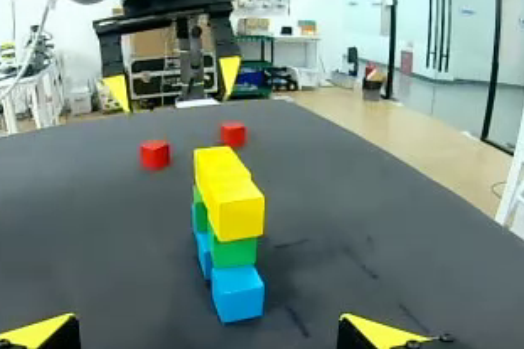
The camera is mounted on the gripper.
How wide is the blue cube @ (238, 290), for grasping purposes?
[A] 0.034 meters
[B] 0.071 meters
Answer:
[A]
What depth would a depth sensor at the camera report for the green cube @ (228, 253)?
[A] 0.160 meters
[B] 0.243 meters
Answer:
[B]
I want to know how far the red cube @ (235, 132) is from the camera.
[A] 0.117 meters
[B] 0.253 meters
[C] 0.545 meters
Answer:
[C]
